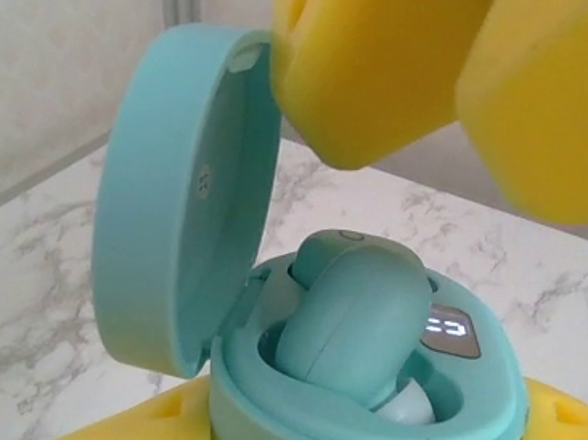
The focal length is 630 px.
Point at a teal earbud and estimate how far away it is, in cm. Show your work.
Location: (355, 326)
Edge pixels: (307, 295), (418, 340)
Span in the image = √((418 - 307)² + (340 - 295)²) = 120 px
Real span ≈ 1.5 cm
Distance from the camera = focal length × real span / span in the image = 630 × 1.5 / 120 = 7.9 cm
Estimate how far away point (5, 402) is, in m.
0.438
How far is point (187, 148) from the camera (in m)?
0.065
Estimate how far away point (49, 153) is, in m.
0.699
